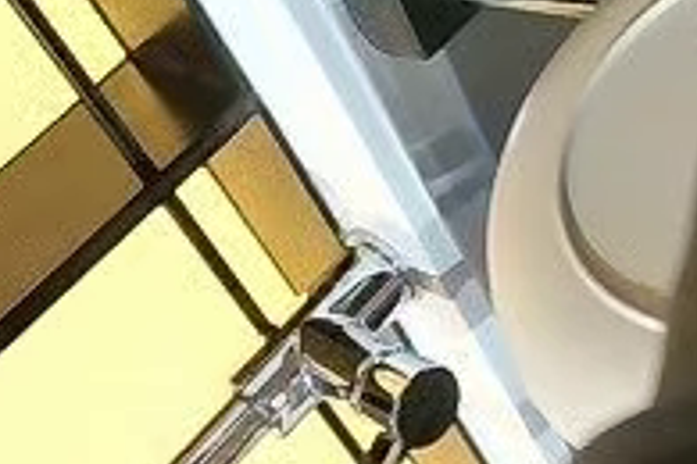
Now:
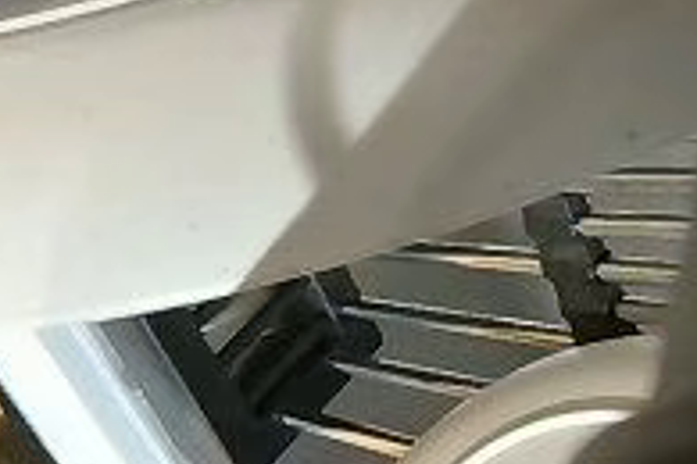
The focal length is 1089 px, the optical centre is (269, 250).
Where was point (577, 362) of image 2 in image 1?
out of view
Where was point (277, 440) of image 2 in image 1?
[458, 15]
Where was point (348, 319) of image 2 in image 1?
out of view
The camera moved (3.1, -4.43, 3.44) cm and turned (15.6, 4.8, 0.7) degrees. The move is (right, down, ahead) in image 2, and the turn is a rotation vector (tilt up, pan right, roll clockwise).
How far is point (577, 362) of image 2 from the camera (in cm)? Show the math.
In image 1: out of view, so can't triangulate
Depth by eye ≈ 29.4 cm
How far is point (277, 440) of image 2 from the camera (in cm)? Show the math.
In image 1: (458, 15)
Lens distortion: small
Corrected for the turn = (458, 15) rotated by (-15.6, -4.8, -0.7) degrees = (361, 315)
Parallax in y = 315 − 440 = -125 px
Pixels from centre = 315 − 250 = 65 px
Depth = (focal length × move down − pixels from centre × move ahead) / parallax = (1089 × (-4.43) − 65 × 3.44) / (-125) = (-4824.27 − 223.6) / (-125) = -5047.87 / (-125) = 40.4 cm
